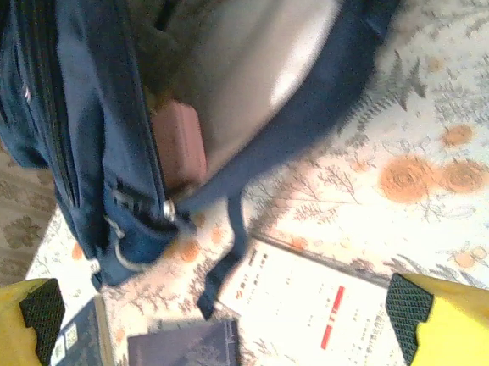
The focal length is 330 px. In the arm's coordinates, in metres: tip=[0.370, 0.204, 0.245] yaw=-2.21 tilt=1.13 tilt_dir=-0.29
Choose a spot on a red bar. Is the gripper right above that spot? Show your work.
Red bar: at (338, 299)
Going straight down, the gripper lands at: (401, 342)
Error right in the image ≈ -0.038 m
Error up in the image ≈ 0.035 m
Image right, in the arm's axes = (cos(yaw), sin(yaw)) = (cos(-2.21), sin(-2.21)) = (-0.597, -0.803)
Image up, in the arm's axes = (-sin(yaw), cos(yaw)) = (0.803, -0.597)
Move = error right × image right + error up × image up = -0.038 × (-0.597, -0.803) + 0.035 × (0.803, -0.597) = (0.051, 0.010) m
Target = tip + move = (0.370, 0.204) + (0.051, 0.010) = (0.421, 0.214) m
Distance to move = √(0.051² + 0.010²) = 0.052 m
Lined up (within 0.02 m)? 0.052 ≥ 0.02, so no
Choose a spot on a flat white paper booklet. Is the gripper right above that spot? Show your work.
Flat white paper booklet: at (302, 301)
Going straight down, the gripper lands at: (401, 342)
Error right in the image ≈ -0.071 m
Error up in the image ≈ 0.038 m
Image right, in the arm's axes = (cos(yaw), sin(yaw)) = (cos(-2.21), sin(-2.21)) = (-0.597, -0.803)
Image up, in the arm's axes = (-sin(yaw), cos(yaw)) = (0.803, -0.597)
Move = error right × image right + error up × image up = -0.071 × (-0.597, -0.803) + 0.038 × (0.803, -0.597) = (0.073, 0.034) m
Target = tip + move = (0.370, 0.204) + (0.073, 0.034) = (0.443, 0.238) m
Distance to move = √(0.073² + 0.034²) = 0.081 m
Lined up (within 0.02 m)? 0.081 ≥ 0.02, so no
